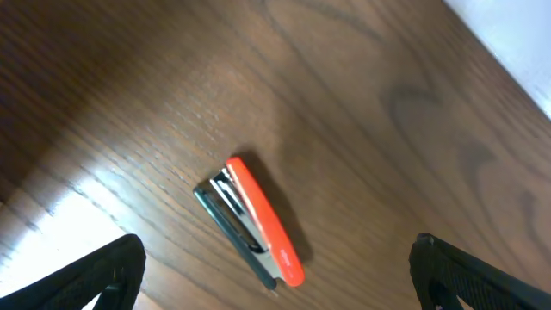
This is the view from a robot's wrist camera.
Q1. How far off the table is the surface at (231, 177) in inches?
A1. 0.7 inches

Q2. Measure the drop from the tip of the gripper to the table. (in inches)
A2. 4.8 inches

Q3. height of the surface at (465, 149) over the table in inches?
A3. 0.0 inches

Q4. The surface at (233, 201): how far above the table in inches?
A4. 0.7 inches

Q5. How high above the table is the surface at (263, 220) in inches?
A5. 0.8 inches

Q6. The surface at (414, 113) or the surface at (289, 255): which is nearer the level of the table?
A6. the surface at (414, 113)

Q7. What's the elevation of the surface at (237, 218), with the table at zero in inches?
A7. 0.6 inches

